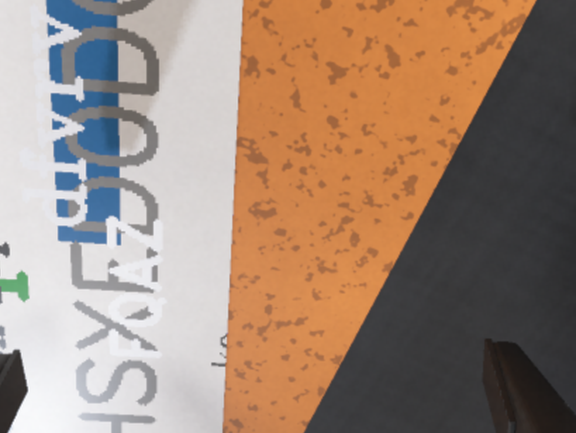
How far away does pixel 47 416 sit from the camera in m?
0.136

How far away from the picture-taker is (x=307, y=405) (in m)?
0.134

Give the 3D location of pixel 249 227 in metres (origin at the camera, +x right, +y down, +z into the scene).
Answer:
(-0.005, 0.002, 0.119)

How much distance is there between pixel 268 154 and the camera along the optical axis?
114 mm

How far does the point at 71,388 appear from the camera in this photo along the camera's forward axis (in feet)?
0.436

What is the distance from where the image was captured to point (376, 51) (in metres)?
0.106

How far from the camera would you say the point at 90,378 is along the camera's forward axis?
13.2 cm

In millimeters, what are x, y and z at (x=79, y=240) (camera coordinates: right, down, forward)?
(-29, 3, 120)

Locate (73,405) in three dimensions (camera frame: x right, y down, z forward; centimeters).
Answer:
(-3.3, 2.9, 13.4)

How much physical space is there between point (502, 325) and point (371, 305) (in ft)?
0.066

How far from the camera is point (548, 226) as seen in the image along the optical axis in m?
0.118

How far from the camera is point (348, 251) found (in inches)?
4.75

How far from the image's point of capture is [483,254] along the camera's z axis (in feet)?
0.397
